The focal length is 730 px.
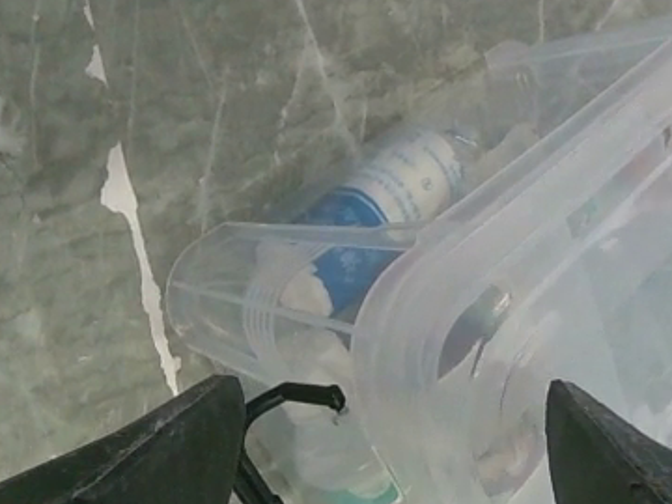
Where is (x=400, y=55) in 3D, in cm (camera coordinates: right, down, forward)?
(2.7, -7.9, 30.0)

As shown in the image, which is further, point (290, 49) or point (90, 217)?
point (290, 49)

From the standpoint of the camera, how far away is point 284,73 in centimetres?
27.0

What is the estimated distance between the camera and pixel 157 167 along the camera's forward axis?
0.808ft

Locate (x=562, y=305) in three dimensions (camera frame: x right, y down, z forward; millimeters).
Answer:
(55, 13, 173)

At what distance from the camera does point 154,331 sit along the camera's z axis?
24.9cm

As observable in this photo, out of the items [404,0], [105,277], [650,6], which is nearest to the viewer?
[105,277]

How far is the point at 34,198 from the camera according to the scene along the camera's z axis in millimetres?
226

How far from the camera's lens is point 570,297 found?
0.17 metres

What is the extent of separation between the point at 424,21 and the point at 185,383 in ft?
0.57

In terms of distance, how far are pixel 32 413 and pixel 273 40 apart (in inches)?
5.78

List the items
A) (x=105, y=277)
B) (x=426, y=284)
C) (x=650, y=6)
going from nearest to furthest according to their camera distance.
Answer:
(x=426, y=284), (x=105, y=277), (x=650, y=6)

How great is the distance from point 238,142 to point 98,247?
2.34 inches

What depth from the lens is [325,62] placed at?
0.28 metres

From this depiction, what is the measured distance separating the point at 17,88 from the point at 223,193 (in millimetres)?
69

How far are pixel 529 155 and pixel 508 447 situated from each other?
7.1cm

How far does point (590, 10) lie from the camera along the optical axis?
36.6cm

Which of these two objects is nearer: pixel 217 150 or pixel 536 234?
pixel 536 234

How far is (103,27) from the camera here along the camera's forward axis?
23.5cm

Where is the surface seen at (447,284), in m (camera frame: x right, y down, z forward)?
(0.024, 0.007, 0.155)

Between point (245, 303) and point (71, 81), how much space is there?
85 mm

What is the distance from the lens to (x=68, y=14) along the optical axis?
0.23 meters

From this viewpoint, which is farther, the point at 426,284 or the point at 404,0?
the point at 404,0
